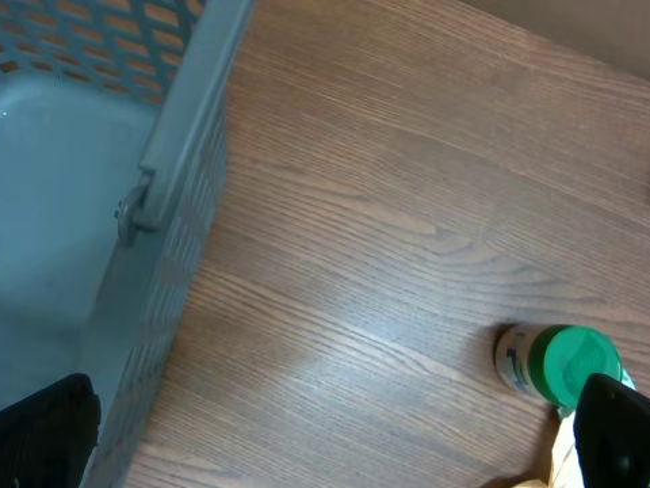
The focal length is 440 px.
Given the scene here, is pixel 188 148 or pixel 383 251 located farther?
pixel 383 251

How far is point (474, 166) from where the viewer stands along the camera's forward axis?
46.0cm

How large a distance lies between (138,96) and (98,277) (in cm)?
17.1

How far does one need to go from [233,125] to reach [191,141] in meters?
0.31

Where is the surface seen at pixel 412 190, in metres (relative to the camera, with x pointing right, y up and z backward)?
(0.088, 0.054, -0.449)

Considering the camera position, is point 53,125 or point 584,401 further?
point 53,125

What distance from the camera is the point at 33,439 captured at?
2.79 inches

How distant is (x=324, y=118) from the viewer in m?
0.45

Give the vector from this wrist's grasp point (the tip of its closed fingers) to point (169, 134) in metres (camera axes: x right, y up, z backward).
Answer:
(-0.049, 0.071, -0.053)

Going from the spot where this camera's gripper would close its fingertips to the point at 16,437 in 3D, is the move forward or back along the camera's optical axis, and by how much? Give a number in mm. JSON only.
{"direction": "back", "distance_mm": 28}

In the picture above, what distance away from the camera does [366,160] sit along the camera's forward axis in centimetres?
45.0

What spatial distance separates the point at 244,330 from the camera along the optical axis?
0.41 meters

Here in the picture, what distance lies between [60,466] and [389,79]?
459 millimetres

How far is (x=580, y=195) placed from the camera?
46.5cm

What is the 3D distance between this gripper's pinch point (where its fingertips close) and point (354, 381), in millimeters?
333

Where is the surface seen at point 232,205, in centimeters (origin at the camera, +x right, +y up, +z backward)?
(-9.1, 3.8, -43.0)

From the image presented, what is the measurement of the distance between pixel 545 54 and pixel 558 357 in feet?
1.18

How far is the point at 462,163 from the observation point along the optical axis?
45.9 cm

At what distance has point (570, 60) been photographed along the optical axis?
0.49 m

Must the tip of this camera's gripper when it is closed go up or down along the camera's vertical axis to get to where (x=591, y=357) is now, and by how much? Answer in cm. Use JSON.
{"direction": "down", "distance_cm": 4.0}

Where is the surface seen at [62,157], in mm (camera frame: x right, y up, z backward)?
(-249, 82, -410)

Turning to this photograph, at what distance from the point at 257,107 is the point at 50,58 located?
0.19 m

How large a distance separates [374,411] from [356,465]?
0.05 m

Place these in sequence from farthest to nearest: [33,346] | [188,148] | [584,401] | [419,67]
[419,67], [33,346], [188,148], [584,401]

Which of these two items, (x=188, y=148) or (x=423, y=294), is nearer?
(x=188, y=148)

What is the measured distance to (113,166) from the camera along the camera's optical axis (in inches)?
16.27

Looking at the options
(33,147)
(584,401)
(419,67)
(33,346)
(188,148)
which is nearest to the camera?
(584,401)
